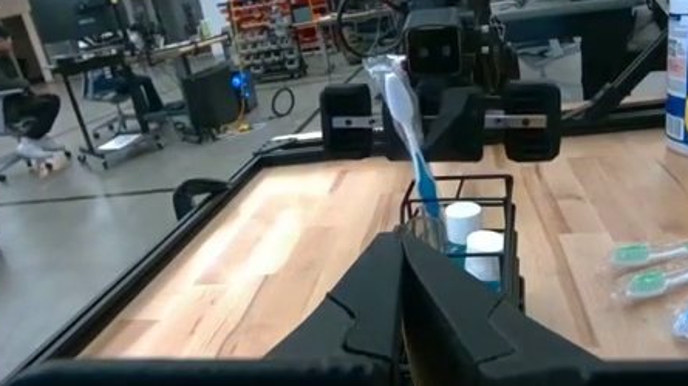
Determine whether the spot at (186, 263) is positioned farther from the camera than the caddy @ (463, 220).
yes
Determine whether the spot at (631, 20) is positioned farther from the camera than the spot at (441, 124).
yes
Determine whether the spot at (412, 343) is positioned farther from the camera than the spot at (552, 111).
no
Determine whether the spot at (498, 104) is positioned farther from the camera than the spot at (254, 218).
no
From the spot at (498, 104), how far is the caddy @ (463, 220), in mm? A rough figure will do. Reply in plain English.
Just about 133 mm.
